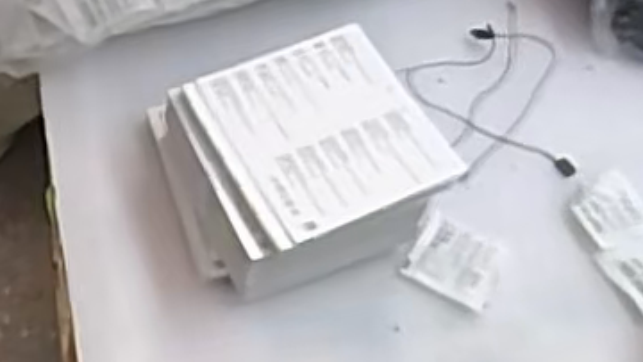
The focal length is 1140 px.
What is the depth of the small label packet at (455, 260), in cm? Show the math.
Edges: (414, 241), (496, 280)
Actual size ≈ 4.3 cm
Size in pixels = √((496 − 414)² + (280 − 241)²) = 91 px
Distance = focal length × actual size ÷ size in pixels = 1140 × 4.3 ÷ 91 = 53.9 cm
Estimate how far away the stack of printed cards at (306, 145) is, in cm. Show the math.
Edges: (190, 253), (459, 157)
Actual size ≈ 13.7 cm
Size in pixels = √((459 − 190)² + (253 − 157)²) = 286 px
Distance = focal length × actual size ÷ size in pixels = 1140 × 13.7 ÷ 286 = 54.6 cm
